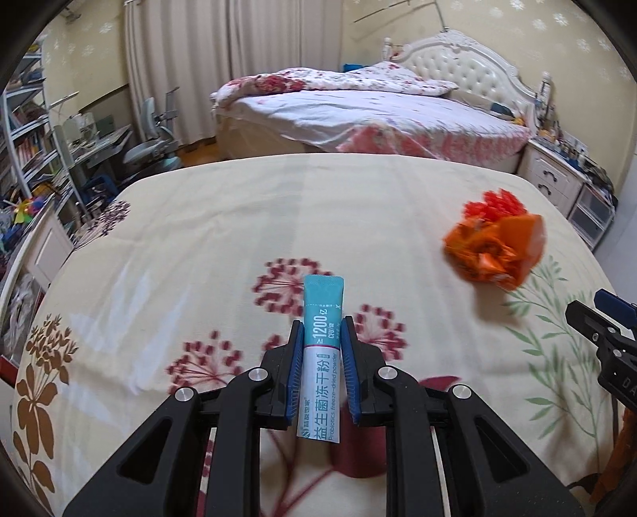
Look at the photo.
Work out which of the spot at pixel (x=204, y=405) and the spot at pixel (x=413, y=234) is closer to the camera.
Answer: In the depth comparison of the spot at pixel (x=204, y=405) and the spot at pixel (x=413, y=234), the closer one is the spot at pixel (x=204, y=405).
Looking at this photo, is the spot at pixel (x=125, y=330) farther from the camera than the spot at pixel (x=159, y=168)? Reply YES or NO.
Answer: NO
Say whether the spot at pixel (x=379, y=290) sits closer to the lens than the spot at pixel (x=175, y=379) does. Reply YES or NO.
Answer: NO
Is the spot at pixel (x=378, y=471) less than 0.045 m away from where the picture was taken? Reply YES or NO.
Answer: NO
